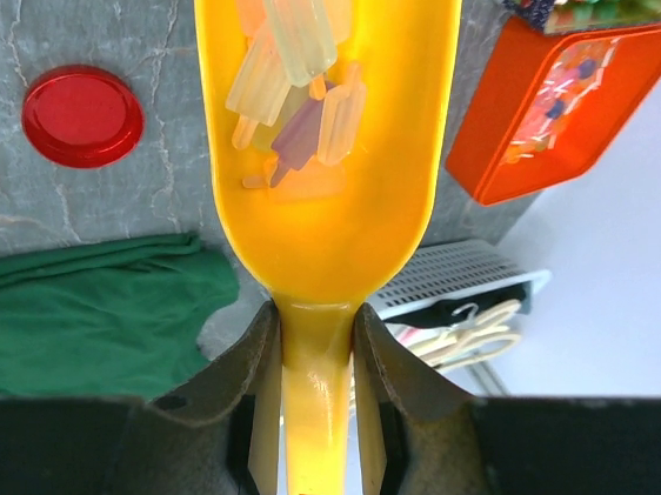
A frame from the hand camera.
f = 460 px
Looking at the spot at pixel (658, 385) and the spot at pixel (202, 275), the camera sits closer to the spot at pixel (202, 275).
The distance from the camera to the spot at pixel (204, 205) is 377 mm.
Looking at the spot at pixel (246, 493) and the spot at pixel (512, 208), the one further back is the spot at pixel (512, 208).
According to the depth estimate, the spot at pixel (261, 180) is 118 mm from the camera.
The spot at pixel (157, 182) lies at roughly 337 mm from the camera.
